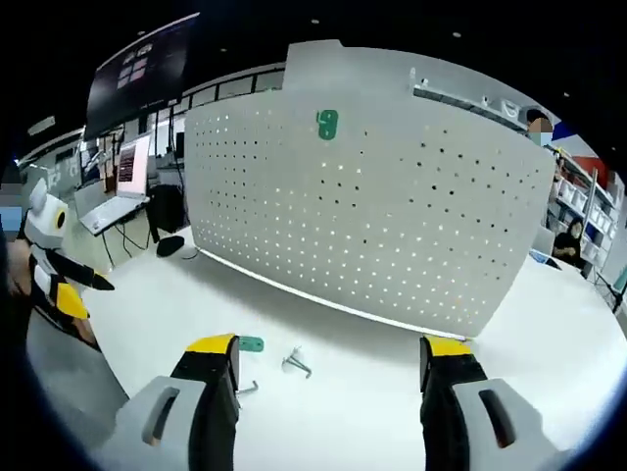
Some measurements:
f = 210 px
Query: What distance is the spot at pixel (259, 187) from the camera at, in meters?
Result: 0.341 meters
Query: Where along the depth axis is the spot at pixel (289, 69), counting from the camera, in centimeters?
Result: 212.1 centimeters
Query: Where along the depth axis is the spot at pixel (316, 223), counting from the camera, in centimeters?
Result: 32.7 centimeters
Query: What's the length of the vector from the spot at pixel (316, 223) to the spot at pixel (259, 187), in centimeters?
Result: 12.2 centimeters
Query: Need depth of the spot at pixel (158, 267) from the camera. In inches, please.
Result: 16.0 inches
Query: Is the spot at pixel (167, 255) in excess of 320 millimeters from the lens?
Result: Yes
